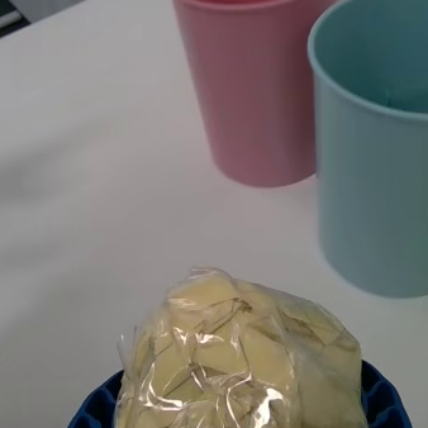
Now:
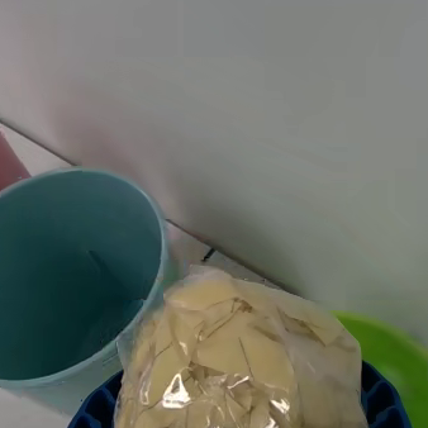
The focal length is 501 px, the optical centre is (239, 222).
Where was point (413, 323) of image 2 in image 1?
out of view
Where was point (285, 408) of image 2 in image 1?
moved
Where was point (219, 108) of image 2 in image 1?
out of view
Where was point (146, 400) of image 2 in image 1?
moved
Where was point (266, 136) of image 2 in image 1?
out of view
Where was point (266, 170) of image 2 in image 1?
out of view
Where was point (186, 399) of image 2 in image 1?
moved
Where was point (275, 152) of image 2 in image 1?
out of view
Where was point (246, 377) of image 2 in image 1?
moved
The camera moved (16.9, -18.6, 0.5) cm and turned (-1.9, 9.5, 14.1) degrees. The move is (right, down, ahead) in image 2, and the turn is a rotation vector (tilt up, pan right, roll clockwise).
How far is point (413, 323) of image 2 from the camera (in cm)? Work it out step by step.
Match in image 1: out of view, so can't triangulate
Estimated depth ≈ 44.4 cm
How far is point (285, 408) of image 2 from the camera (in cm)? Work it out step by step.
Match in image 1: it moved, so can't triangulate
Estimated depth ≈ 9.3 cm
